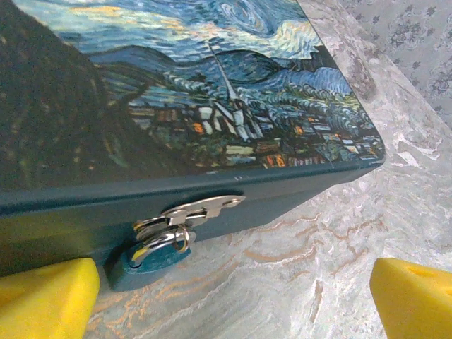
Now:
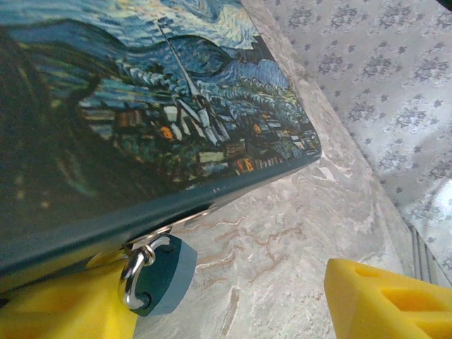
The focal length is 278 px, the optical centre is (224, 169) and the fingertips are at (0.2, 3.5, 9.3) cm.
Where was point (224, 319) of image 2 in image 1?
[311, 308]
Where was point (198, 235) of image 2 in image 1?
[281, 232]
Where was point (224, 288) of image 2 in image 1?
[308, 280]
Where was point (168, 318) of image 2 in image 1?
[262, 306]
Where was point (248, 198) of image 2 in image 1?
[325, 194]
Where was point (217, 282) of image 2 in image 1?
[301, 274]
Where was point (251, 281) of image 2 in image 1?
[333, 273]
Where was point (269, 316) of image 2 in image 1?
[354, 306]
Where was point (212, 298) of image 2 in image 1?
[298, 289]
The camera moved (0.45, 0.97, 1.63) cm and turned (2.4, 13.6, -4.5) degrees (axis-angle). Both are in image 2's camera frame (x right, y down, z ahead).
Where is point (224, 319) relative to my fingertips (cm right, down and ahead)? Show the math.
Same point in image 1: (311, 308)
Lens distortion: small
Corrected for the turn = (311, 308) rotated by (-2.4, -13.6, 4.5) degrees = (232, 321)
Parallax in x = 232 - 224 = 8 px, too small to triangulate
Depth by eye ≈ 13.3 cm
Right of the camera = (x - centre x) · depth / focal length = (224 - 224) · 13.3 / 278 = 0.0 cm
Down from the camera = (y - centre y) · depth / focal length = (319 - 169) · 13.3 / 278 = 7.2 cm
Offset = (right, down, depth) - fingertips = (0.0, 7.2, 13.3) - (0.2, 3.5, 9.3) = (-0.2, 3.7, 4.0) cm
Between the fingers? no
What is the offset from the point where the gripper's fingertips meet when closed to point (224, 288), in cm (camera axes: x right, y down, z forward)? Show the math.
Same point in image 1: (308, 280)
Lens distortion: small
Corrected for the turn = (308, 280) rotated by (-2.4, -13.6, 4.5) degrees = (231, 293)
Parallax in x = 231 - 224 = 7 px, too small to triangulate
Depth by eye ≈ 14.2 cm
Right of the camera = (x - centre x) · depth / focal length = (224 - 224) · 14.2 / 278 = 0.0 cm
Down from the camera = (y - centre y) · depth / focal length = (288 - 169) · 14.2 / 278 = 6.1 cm
Offset = (right, down, depth) - fingertips = (0.0, 6.1, 14.2) - (0.2, 3.5, 9.3) = (-0.2, 2.6, 4.9) cm
Between the fingers? no
